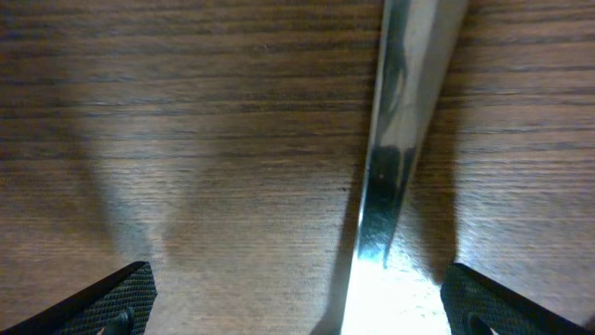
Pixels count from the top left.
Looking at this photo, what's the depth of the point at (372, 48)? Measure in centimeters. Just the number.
7.2
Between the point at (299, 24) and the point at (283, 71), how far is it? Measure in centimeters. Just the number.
1.1
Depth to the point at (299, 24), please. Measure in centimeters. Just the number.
7.1
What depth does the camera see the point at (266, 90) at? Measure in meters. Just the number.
0.078
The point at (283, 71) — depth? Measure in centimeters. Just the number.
7.6
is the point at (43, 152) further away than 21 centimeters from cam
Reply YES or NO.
NO
